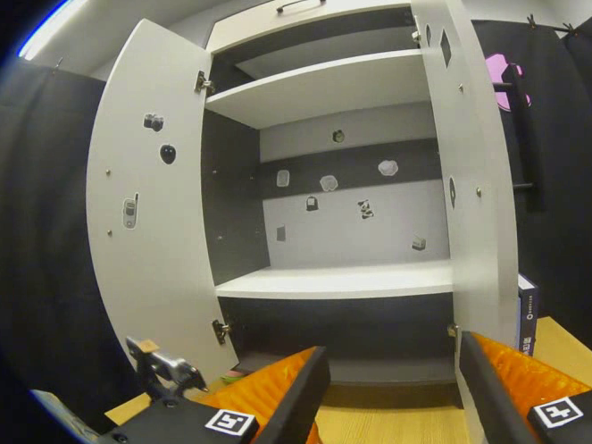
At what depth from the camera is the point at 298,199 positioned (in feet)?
2.88

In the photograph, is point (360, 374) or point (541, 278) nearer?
point (360, 374)

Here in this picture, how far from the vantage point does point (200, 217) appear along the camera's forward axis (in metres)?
0.61

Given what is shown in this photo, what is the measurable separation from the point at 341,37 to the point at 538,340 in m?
1.13

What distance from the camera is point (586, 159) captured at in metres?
0.58

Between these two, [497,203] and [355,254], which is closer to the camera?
[497,203]

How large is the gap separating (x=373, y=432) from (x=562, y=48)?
165.2cm

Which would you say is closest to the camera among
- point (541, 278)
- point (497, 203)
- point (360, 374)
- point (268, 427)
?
point (268, 427)

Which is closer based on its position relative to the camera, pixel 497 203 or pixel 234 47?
pixel 497 203

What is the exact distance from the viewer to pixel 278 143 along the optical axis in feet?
2.89

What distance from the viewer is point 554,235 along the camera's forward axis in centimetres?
66.7

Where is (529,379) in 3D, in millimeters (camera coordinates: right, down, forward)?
(84, 73, 66)

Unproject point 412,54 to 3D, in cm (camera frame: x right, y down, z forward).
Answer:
(17.9, -34.1, 39.5)

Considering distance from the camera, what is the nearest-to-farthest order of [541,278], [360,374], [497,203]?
[497,203] < [360,374] < [541,278]

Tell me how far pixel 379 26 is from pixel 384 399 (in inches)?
39.66

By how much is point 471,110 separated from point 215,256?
611 millimetres

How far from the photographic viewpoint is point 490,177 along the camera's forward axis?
0.511ft

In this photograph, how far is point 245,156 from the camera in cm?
80.1

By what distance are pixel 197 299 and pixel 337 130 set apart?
646 mm

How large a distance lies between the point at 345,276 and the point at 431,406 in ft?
1.37

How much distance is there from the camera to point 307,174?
0.86 metres

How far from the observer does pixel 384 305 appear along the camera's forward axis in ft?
2.56

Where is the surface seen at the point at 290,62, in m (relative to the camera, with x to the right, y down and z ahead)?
(-0.050, -0.492, 0.680)
